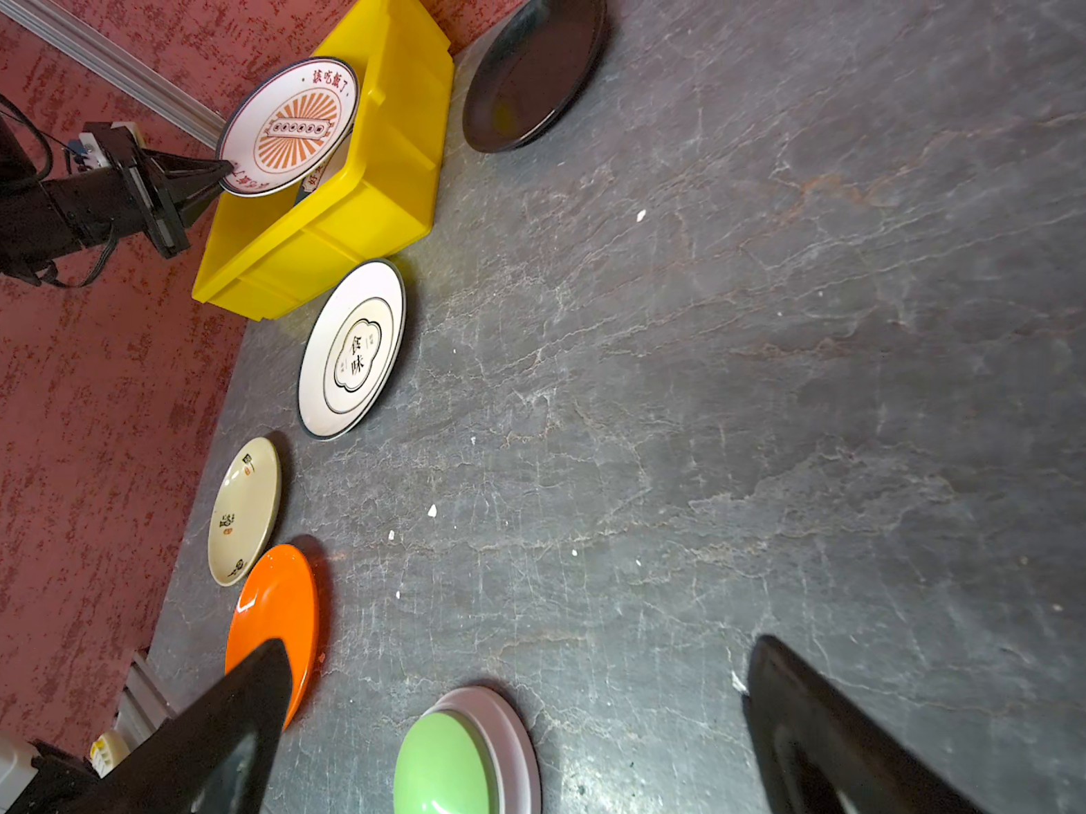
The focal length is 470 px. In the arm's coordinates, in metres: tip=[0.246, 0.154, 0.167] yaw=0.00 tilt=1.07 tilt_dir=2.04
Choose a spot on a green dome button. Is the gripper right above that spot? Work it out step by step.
Green dome button: at (443, 770)
Going straight down, the gripper lands at: (735, 648)
Error right in the image ≈ -0.144 m
Error up in the image ≈ -0.054 m
Image right, in the arm's axes = (cos(yaw), sin(yaw)) = (cos(0.00), sin(0.00)) = (1.000, 0.000)
Image up, in the arm's axes = (-sin(yaw), cos(yaw)) = (0.000, 1.000)
Move = error right × image right + error up × image up = -0.144 × (1.000, 0.000) + (-0.054) × (0.000, 1.000) = (-0.144, -0.054) m
Target = tip + move = (0.246, 0.154) + (-0.144, -0.054) = (0.102, 0.100) m
Length of the move = √((-0.144)² + (-0.054)²) = 0.154 m
Lined up (within 0.02 m)? 0.154 ≥ 0.02, so no
